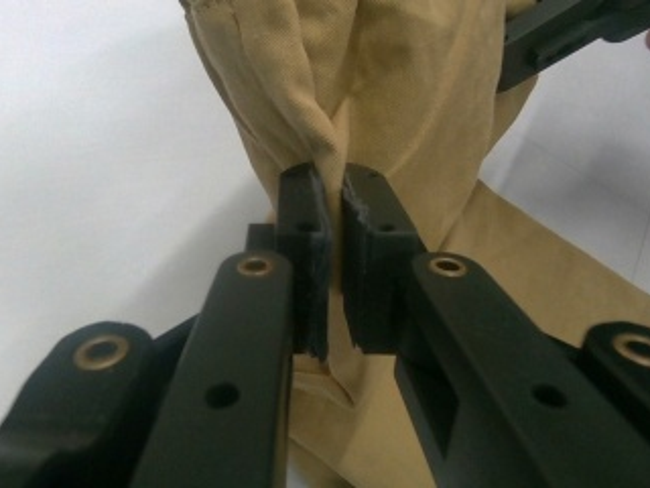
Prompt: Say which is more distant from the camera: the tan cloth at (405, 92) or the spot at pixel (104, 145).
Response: spot at pixel (104, 145)

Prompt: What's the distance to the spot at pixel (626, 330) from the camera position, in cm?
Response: 6.5

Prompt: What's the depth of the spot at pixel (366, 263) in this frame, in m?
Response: 0.082

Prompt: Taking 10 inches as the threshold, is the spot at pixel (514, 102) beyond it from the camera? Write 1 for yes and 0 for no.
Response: 0

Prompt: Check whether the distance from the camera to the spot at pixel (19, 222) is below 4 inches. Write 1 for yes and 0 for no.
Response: 0

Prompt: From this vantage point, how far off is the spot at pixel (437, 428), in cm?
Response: 7.0

